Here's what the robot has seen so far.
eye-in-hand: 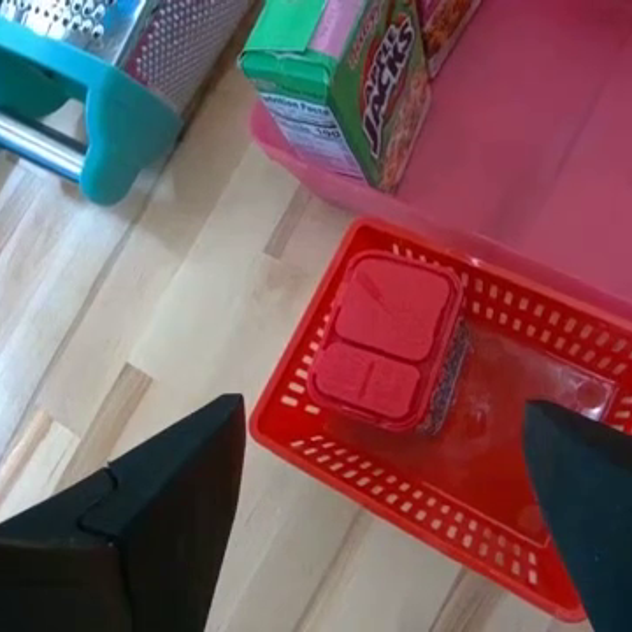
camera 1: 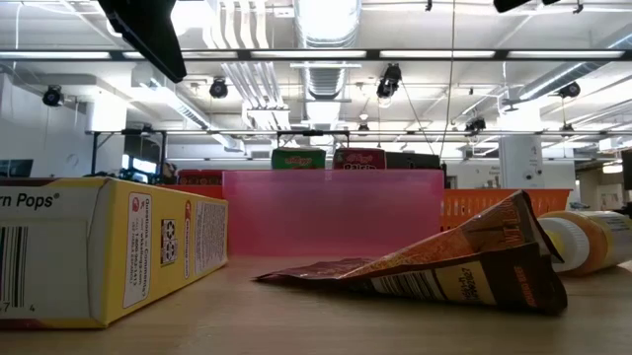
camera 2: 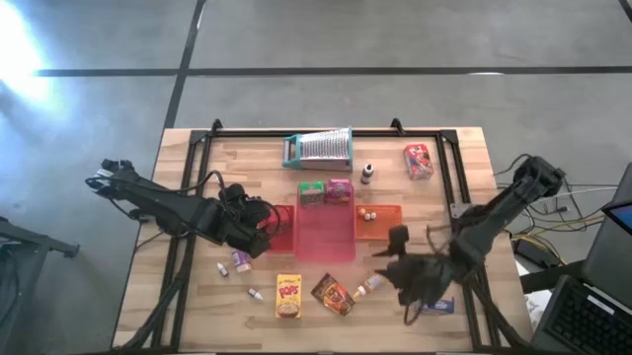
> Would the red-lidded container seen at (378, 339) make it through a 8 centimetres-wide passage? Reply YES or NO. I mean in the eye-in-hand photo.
YES
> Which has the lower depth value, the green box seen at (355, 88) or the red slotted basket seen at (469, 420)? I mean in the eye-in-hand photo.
The green box
